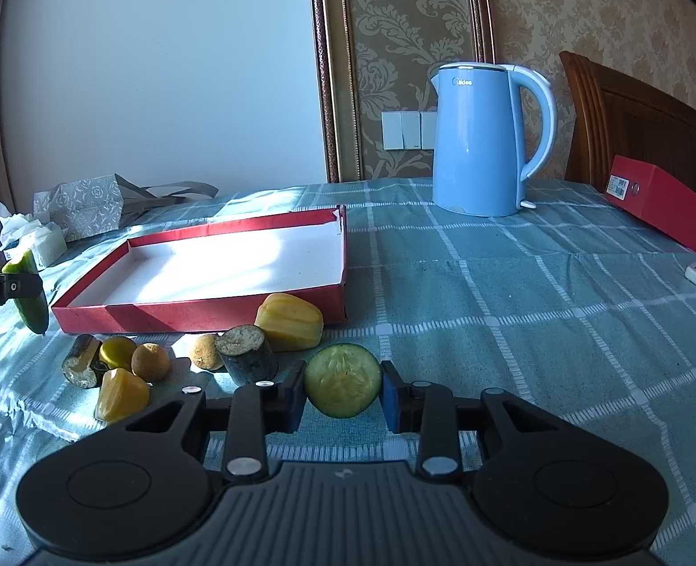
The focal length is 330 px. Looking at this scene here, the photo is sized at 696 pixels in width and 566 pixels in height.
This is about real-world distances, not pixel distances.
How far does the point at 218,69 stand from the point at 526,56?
791mm

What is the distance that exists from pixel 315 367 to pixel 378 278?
0.207 meters

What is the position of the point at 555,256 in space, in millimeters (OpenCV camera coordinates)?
(236, -31, 327)

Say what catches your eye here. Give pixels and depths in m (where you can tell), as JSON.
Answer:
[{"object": "red box", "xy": [658, 206]}, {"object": "blue kettle", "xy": [480, 143], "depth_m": 0.424}, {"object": "tray", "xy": [190, 313], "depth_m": 0.247}, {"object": "dark cut cylinder", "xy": [248, 353], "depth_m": 0.198}]

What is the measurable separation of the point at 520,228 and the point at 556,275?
0.139 metres

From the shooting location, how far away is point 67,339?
0.854 ft

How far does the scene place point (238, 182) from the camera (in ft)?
2.656

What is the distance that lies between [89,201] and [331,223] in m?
0.545

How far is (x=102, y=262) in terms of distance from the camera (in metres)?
0.349

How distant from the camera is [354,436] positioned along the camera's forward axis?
6.84 inches

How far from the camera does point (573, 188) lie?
1.962 feet

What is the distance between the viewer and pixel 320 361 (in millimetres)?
123

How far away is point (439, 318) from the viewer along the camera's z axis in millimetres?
262

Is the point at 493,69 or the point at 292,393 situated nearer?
the point at 292,393

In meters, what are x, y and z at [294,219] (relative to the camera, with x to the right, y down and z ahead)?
(-0.067, -0.080, 0.410)

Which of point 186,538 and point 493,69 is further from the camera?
point 493,69

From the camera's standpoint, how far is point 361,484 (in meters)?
0.052

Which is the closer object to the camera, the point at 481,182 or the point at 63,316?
the point at 63,316
